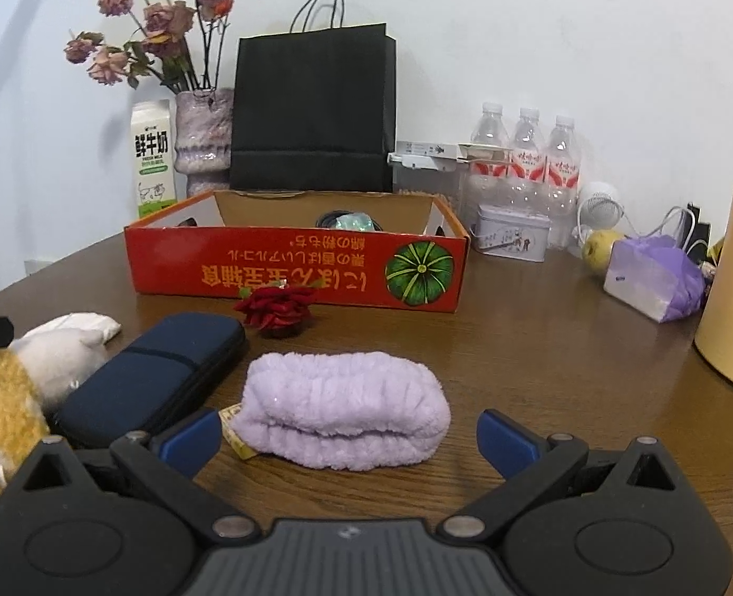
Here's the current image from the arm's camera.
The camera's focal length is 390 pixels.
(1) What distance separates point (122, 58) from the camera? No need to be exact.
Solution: Approximately 46 cm.
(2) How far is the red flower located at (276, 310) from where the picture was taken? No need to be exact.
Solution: About 28 cm.
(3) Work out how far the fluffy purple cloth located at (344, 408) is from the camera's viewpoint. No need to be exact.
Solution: Roughly 17 cm from the viewpoint.
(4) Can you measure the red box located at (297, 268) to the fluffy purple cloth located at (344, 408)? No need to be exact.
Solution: Somewhere around 19 cm.
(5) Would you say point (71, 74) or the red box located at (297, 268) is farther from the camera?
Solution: Point (71, 74), it's more distant.
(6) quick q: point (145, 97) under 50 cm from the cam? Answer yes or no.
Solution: no
